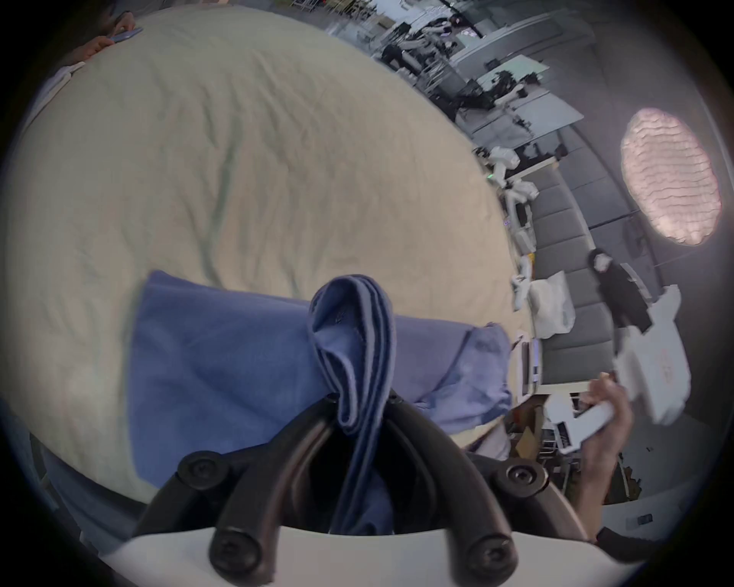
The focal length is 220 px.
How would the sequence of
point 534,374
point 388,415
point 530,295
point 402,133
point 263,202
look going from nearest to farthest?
point 388,415 → point 263,202 → point 402,133 → point 534,374 → point 530,295

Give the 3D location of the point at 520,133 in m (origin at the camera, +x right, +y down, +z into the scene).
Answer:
(1.920, -2.018, 1.750)

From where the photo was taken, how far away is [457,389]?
0.726 feet

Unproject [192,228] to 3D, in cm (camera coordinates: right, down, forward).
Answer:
(-12.8, -4.8, 12.0)

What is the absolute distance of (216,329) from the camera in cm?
11.5

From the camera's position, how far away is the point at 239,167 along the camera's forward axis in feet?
0.489

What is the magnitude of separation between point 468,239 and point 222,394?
0.455 m

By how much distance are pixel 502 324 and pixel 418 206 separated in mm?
334

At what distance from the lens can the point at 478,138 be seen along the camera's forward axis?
7.779ft

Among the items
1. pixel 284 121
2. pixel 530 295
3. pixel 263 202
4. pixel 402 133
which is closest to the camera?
pixel 263 202

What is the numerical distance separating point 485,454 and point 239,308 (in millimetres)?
490

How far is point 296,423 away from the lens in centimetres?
6.9

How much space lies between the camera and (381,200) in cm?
25.6

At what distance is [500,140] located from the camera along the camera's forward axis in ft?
6.604

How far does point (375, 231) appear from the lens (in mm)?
235

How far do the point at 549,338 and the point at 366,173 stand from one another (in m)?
0.974

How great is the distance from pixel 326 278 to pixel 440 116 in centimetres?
90.3

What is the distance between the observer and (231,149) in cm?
14.5

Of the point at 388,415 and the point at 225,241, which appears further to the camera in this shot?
the point at 225,241

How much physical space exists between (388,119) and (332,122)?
0.174m

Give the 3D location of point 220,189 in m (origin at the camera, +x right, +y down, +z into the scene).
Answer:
(-0.120, -0.086, 0.137)

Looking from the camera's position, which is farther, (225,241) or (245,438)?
(225,241)

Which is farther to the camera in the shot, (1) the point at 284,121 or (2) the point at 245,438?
(1) the point at 284,121
